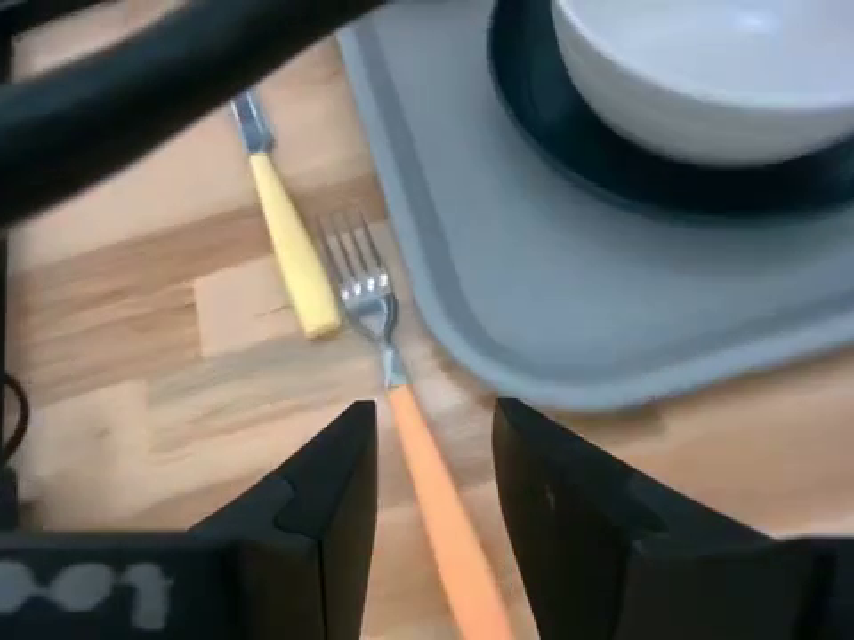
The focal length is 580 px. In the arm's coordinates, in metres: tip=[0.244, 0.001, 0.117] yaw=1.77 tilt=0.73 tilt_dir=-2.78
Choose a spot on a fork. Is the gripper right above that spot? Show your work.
Fork: at (358, 269)
Going straight down, the gripper lands at: (461, 491)
Error right in the image ≈ -0.045 m
Error up in the image ≈ 0.105 m
Image right, in the arm's axes = (cos(yaw), sin(yaw)) = (cos(1.77), sin(1.77)) = (-0.198, 0.980)
Image up, in the arm's axes = (-sin(yaw), cos(yaw)) = (-0.980, -0.198)
Move = error right × image right + error up × image up = -0.045 × (-0.198, 0.980) + 0.105 × (-0.980, -0.198) = (-0.094, -0.065) m
Goal = tip + move = (0.244, 0.001) + (-0.094, -0.065) = (0.150, -0.064) m
Length of the move = √((-0.094)² + (-0.065)²) = 0.114 m
Lined up (within 0.02 m)? 0.114 ≥ 0.02, so no
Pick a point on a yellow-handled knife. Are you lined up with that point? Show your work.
Yellow-handled knife: at (296, 251)
Going straight down, the gripper lands at: (461, 491)
Error right in the image ≈ -0.074 m
Error up in the image ≈ 0.113 m
Image right, in the arm's axes = (cos(yaw), sin(yaw)) = (cos(1.77), sin(1.77)) = (-0.198, 0.980)
Image up, in the arm's axes = (-sin(yaw), cos(yaw)) = (-0.980, -0.198)
Move = error right × image right + error up × image up = -0.074 × (-0.198, 0.980) + 0.113 × (-0.980, -0.198) = (-0.096, -0.095) m
Goal = tip + move = (0.244, 0.001) + (-0.096, -0.095) = (0.148, -0.094) m
Length of the move = √((-0.096)² + (-0.095)²) = 0.135 m
Lined up (within 0.02 m)? 0.135 ≥ 0.02, so no
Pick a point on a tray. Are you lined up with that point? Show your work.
Tray: at (604, 308)
Going straight down, the gripper lands at: (461, 491)
Error right in the image ≈ 0.064 m
Error up in the image ≈ 0.076 m
Image right, in the arm's axes = (cos(yaw), sin(yaw)) = (cos(1.77), sin(1.77)) = (-0.198, 0.980)
Image up, in the arm's axes = (-sin(yaw), cos(yaw)) = (-0.980, -0.198)
Move = error right × image right + error up × image up = 0.064 × (-0.198, 0.980) + 0.076 × (-0.980, -0.198) = (-0.087, 0.048) m
Goal = tip + move = (0.244, 0.001) + (-0.087, 0.048) = (0.157, 0.049) m
Length of the move = √((-0.087)² + 0.048²) = 0.099 m
Lined up (within 0.02 m)? 0.099 ≥ 0.02, so no
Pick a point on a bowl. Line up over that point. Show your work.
Bowl: at (769, 77)
Going straight down, the gripper lands at: (461, 491)
Error right in the image ≈ 0.151 m
Error up in the image ≈ 0.182 m
Image right, in the arm's axes = (cos(yaw), sin(yaw)) = (cos(1.77), sin(1.77)) = (-0.198, 0.980)
Image up, in the arm's axes = (-sin(yaw), cos(yaw)) = (-0.980, -0.198)
Move = error right × image right + error up × image up = 0.151 × (-0.198, 0.980) + 0.182 × (-0.980, -0.198) = (-0.208, 0.112) m
Goal = tip + move = (0.244, 0.001) + (-0.208, 0.112) = (0.036, 0.113) m
Length of the move = √((-0.208)² + 0.112²) = 0.236 m
Lined up already (within 0.02 m)? 0.236 ≥ 0.02, so no
